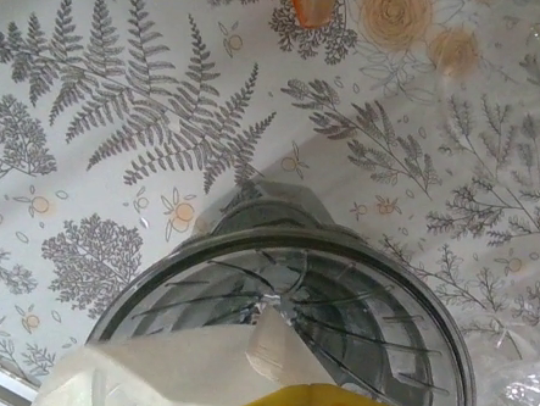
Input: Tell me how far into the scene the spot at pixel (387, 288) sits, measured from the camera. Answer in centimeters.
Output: around 12.4 cm
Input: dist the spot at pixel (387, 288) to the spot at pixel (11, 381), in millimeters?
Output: around 273 mm
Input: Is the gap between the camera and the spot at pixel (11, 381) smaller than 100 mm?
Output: no
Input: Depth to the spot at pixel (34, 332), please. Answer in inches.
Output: around 11.6 in
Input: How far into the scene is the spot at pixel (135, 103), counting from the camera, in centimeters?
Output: around 27.3 cm
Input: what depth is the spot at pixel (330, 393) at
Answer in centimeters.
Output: around 8.3 cm
